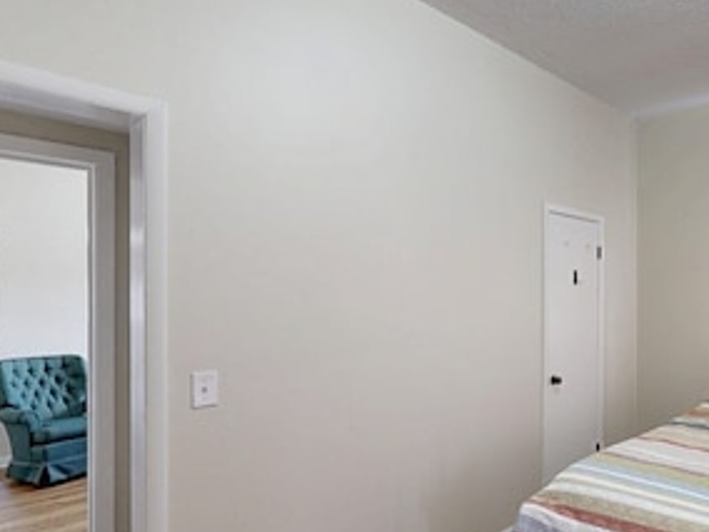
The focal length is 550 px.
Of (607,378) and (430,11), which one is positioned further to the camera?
(607,378)

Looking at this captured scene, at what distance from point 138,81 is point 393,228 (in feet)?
3.43

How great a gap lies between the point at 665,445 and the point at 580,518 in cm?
71

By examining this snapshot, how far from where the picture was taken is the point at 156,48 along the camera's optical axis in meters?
2.05

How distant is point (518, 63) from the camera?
3.09m

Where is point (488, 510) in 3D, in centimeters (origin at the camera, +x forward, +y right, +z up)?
(283, 74, -134)

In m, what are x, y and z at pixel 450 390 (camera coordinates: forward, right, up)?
(2.70, 0.51, -0.63)

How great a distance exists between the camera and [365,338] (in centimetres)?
244

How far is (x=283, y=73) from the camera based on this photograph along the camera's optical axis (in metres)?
2.29

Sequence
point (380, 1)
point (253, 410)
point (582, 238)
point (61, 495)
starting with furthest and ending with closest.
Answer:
point (61, 495) → point (582, 238) → point (380, 1) → point (253, 410)

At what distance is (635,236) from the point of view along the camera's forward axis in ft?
12.1

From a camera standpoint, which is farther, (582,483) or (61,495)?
(61,495)

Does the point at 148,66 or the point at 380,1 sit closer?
the point at 148,66

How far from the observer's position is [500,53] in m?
3.01

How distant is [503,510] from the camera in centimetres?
289

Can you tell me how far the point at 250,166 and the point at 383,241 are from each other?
626 mm

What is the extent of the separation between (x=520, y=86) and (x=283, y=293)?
188 cm

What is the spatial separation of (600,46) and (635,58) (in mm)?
264

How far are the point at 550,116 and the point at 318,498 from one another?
2.49 meters

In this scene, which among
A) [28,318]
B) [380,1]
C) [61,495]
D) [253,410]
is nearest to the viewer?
[253,410]

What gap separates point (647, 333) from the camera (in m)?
3.56

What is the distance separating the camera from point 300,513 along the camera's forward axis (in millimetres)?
2237

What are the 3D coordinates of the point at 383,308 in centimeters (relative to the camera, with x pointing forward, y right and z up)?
(250, 17, -19)
